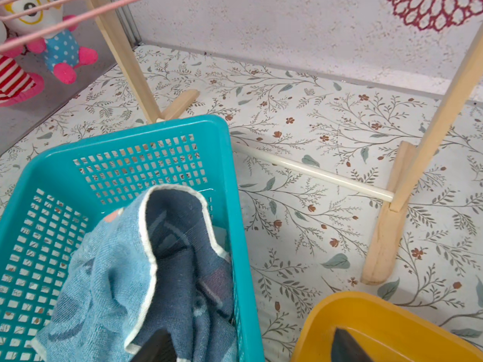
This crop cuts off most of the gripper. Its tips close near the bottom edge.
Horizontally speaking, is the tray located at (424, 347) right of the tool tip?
Yes.
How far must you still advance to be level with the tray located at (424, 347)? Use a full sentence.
Looking down the gripper's axis, the fingertips are behind the tray located at (424, 347) by 94 millimeters.
